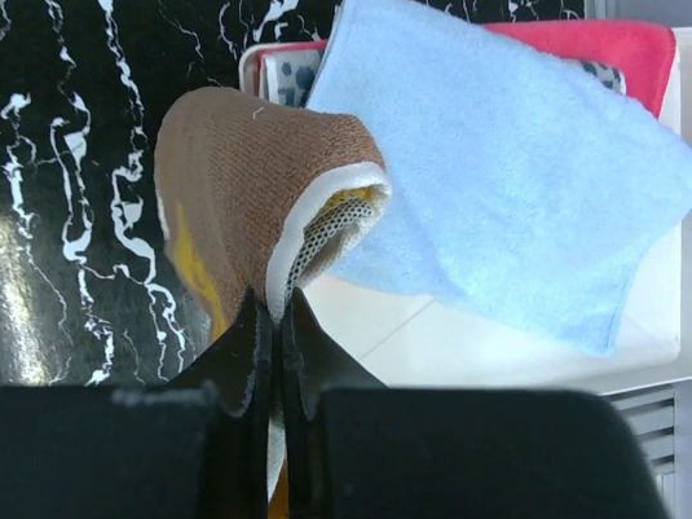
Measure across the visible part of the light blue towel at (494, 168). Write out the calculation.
True span ~ 17.4 cm
Edge pixels: (449, 302), (535, 50)
Span in the image = sqrt((535 - 449)**2 + (302 - 50)**2) = 266 px
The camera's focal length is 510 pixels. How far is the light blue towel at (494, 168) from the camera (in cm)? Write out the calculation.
Depth = focal length * true span / span in the image = 510 * 17.4 / 266 = 33.4 cm
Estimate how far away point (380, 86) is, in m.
0.30
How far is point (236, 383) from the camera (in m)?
0.08
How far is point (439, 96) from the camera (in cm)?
31.0
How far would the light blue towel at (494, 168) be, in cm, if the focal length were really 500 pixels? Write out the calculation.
Depth = focal length * true span / span in the image = 500 * 17.4 / 266 = 32.7 cm
